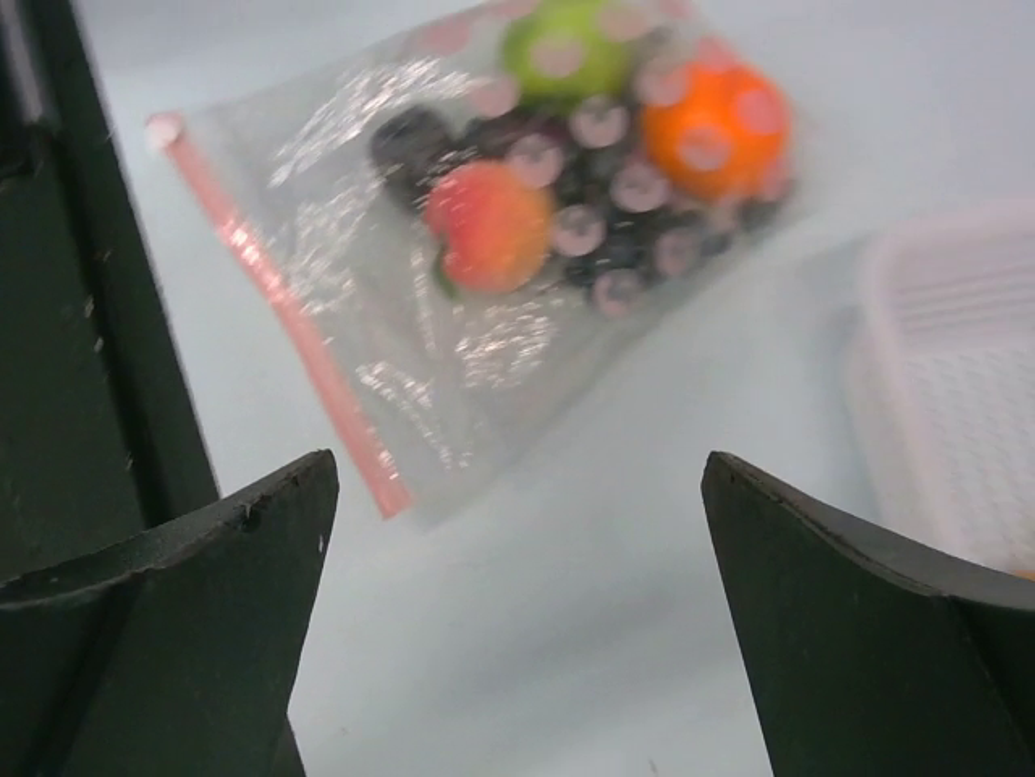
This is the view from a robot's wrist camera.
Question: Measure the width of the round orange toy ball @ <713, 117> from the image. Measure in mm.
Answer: Around 82 mm.

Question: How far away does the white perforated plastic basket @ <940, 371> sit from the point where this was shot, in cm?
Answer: Around 37.6 cm.

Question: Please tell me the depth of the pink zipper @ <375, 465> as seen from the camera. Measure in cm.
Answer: Around 36.1 cm.

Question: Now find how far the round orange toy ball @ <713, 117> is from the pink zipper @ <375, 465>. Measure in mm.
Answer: Around 265 mm.

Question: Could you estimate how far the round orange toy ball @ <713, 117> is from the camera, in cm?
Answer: Around 33.3 cm.

